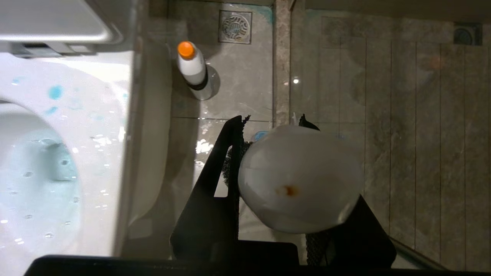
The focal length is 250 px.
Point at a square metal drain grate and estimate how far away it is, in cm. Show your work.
Location: (235, 25)
Opposite edges: (219, 26), (251, 28)
Apparent size = √((251 − 219)² + (28 − 26)²) = 32 px
Actual size ≈ 9.8 cm
Depth = focal length × actual size ÷ apparent size = 250 × 9.8 ÷ 32 = 76.6 cm
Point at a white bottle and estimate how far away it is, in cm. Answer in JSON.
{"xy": [193, 70], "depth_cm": 51.6}
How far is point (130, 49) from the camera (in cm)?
32.6
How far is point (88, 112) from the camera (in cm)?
32.2
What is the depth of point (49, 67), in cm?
31.8
